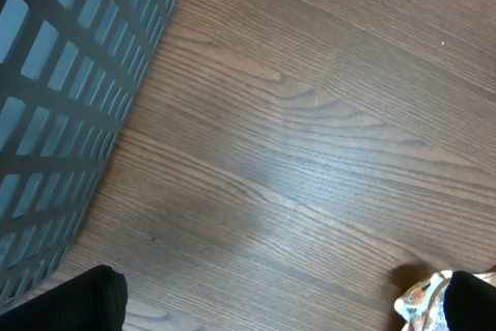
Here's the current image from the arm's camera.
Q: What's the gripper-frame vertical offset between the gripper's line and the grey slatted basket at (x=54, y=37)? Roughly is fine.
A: 0.06 metres up
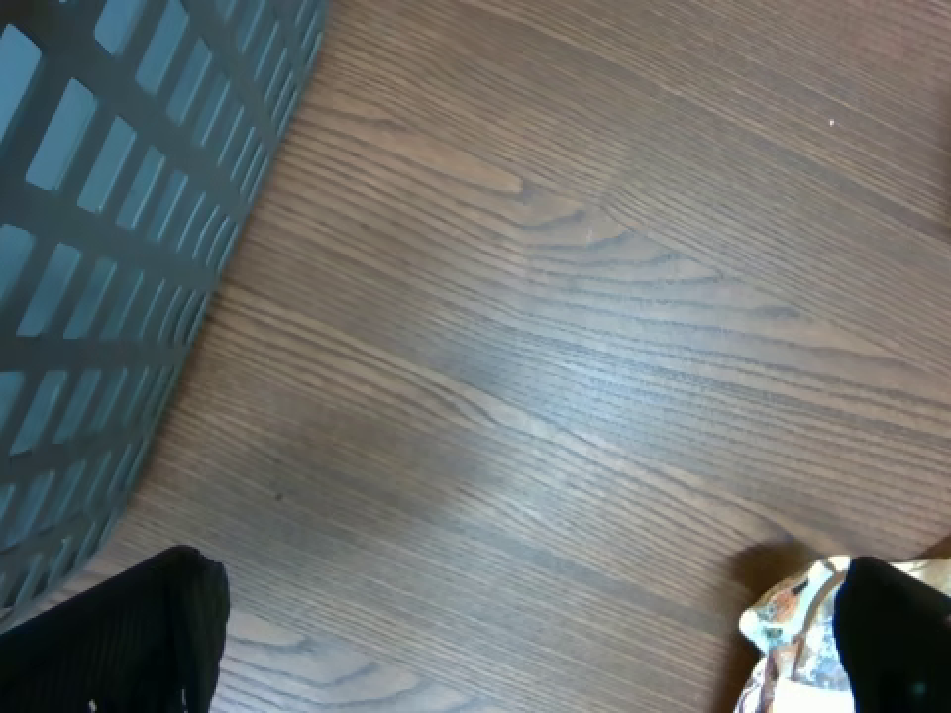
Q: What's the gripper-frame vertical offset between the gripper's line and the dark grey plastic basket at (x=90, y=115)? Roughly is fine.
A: 0.06 metres up
